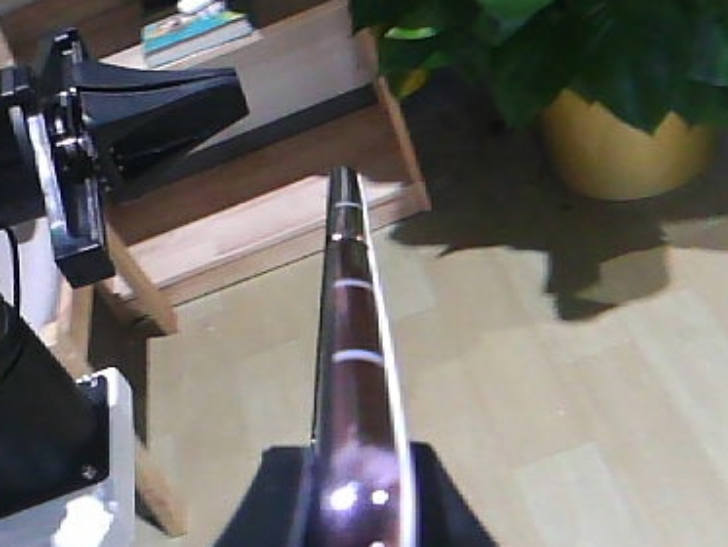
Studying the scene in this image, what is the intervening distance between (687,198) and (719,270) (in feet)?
0.548

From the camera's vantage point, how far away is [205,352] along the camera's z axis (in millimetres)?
1621

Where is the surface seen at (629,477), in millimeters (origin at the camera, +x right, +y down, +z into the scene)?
(333, 257, 1220)

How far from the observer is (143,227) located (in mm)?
1809

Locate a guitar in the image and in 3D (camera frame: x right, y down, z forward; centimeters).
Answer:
(348, 309), at (-0.2, 0.5, 13.4)

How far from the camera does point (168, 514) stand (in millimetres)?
1351

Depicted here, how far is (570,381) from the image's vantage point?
1342 millimetres

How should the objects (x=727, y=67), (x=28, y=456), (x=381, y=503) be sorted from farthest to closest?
(x=727, y=67) > (x=28, y=456) > (x=381, y=503)

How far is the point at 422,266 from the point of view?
1606 millimetres

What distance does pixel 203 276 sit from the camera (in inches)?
67.07

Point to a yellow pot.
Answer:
(625, 139)

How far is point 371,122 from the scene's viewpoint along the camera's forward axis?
1.806m

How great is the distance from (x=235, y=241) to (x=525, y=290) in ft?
1.766

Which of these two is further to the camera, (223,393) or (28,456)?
(223,393)

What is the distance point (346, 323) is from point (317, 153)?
1.671 metres

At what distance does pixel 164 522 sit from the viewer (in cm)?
135.9

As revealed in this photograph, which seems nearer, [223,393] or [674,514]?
[674,514]

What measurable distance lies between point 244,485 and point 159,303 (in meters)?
0.411

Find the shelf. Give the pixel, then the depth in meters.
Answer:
[280, 211], 1.732 meters

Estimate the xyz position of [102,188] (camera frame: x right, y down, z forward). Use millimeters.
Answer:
(-109, -35, 399)
